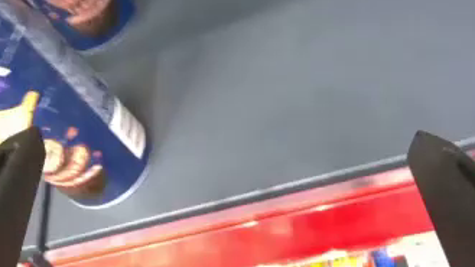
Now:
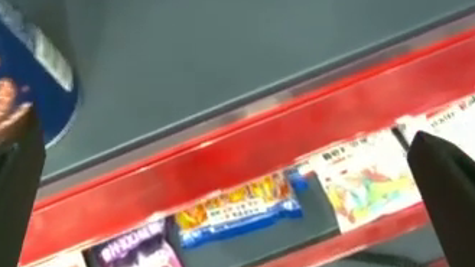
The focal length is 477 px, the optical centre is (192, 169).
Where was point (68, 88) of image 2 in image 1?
[139, 154]
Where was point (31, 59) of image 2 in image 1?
[105, 129]
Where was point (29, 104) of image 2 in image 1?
[99, 167]
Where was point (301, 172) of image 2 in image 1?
[389, 255]
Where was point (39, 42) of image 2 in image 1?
[117, 115]
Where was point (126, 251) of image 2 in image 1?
out of view
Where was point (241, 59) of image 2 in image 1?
[294, 149]
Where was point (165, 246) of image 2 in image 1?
out of view
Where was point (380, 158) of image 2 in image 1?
out of view
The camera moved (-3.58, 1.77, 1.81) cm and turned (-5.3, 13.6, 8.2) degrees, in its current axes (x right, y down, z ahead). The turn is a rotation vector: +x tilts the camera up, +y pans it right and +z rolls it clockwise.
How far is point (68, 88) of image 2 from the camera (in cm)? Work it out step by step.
In image 1: (139, 154)
Lens distortion: small
Without the rotation = (139, 154) rotated by (5.3, -13.6, -8.2) degrees = (13, 124)
Disparity in x = 13 - 68 = -55 px
Pixels from centre = 13 - 192 = -179 px
Depth = (focal length * move right - pixels from centre * move ahead) / disparity = (477 * (-3.58) - (-179) * 1.81) / (-55) = (-1707.66 - (-323.99)) / (-55) = -1383.67 / (-55) = 25.2 cm
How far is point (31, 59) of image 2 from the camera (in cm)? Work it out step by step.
In image 1: (105, 129)
Lens distortion: small
Without the rotation = (105, 129) rotated by (5.3, -13.6, -8.2) degrees = (-30, 102)
Disparity in x = -30 - 31 = -61 px
Pixels from centre = -30 - 192 = -222 px
Depth = (focal length * move right - pixels from centre * move ahead) / disparity = (477 * (-3.58) - (-222) * 1.81) / (-61) = (-1707.66 - (-401.82)) / (-61) = -1305.84 / (-61) = 21.4 cm
